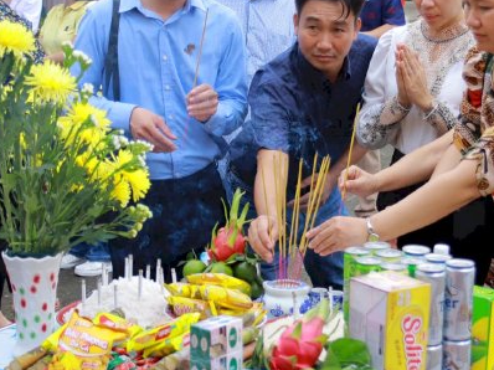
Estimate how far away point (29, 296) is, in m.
2.461
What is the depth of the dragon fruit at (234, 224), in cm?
267.2
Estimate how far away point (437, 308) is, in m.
2.150
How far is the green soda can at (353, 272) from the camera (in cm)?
220.9
